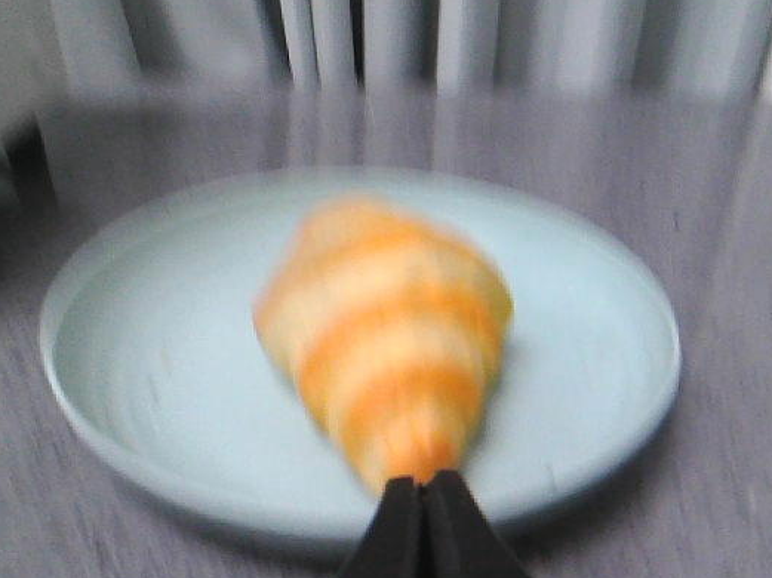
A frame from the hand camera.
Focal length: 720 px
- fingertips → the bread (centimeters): 10.3
